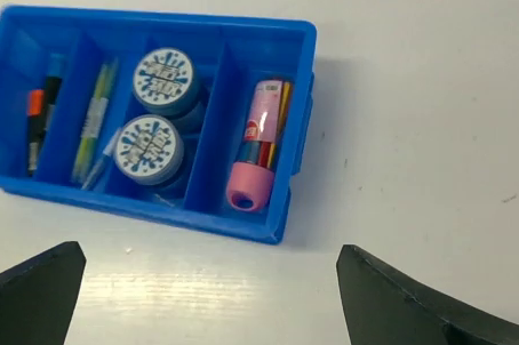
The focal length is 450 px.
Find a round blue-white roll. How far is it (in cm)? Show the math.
Position in the image: (167, 86)
Edge pixels: (169, 48), (169, 119)
Size in pixels = 119 − 48 = 71 px
Real size ≈ 6.8 cm
Distance from the camera = focal length × real size / size in pixels = 450 × 6.8 / 71 = 43.1 cm
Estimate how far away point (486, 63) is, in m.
0.437
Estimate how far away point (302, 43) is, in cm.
41.6
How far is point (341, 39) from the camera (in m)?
0.478
